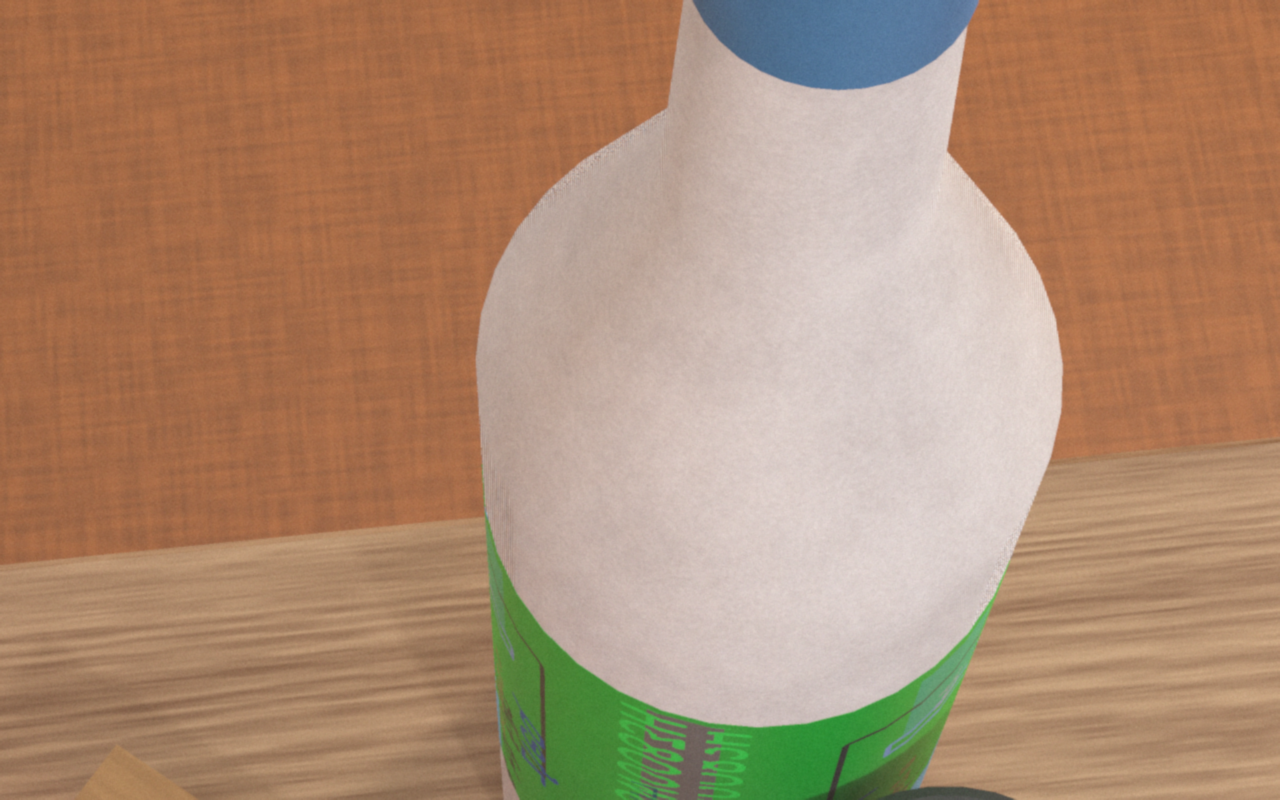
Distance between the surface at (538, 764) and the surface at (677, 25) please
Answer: 119 cm
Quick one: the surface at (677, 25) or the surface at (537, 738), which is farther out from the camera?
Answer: the surface at (677, 25)
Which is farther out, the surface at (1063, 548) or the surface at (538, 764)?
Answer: the surface at (1063, 548)
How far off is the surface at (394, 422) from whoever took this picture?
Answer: 154 cm
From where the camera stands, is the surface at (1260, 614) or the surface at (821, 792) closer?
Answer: the surface at (821, 792)
